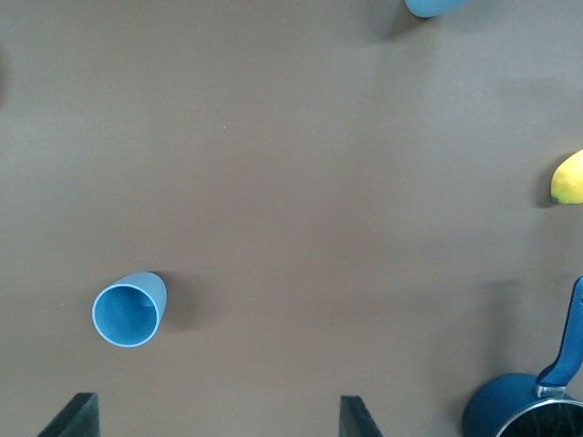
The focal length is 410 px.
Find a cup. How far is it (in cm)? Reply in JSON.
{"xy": [127, 310], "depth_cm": 54.5}
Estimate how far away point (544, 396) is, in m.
0.534
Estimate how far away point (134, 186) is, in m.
0.547
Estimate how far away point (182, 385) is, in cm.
60.6
